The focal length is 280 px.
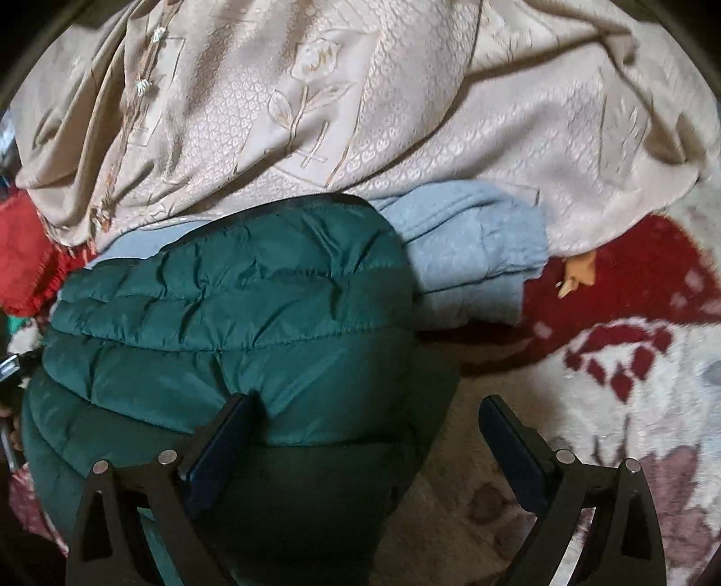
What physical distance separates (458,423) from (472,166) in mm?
200

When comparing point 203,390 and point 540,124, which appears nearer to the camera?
point 203,390

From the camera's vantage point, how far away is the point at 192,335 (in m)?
0.130

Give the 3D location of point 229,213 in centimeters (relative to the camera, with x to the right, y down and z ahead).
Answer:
(-14.6, -11.5, 26.4)

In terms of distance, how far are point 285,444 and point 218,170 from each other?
10.71 inches

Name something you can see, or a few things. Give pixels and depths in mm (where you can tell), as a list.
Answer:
- blue fleece [473,266]: 170 mm
- green jacket [225,316]

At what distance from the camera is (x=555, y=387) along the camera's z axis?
153mm

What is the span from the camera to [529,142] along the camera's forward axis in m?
0.170

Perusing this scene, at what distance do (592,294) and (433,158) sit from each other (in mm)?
185

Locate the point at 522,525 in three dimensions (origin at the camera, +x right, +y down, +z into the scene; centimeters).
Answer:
(8.8, 11.4, 10.3)

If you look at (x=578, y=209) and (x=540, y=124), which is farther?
(x=578, y=209)

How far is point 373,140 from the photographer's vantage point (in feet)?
0.674

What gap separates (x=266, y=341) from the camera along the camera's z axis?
0.122 m

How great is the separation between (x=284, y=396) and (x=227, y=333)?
48 mm

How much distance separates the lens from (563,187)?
182mm

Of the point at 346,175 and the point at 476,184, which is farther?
the point at 346,175

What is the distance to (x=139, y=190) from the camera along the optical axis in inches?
9.97

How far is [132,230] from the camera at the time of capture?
0.272 metres
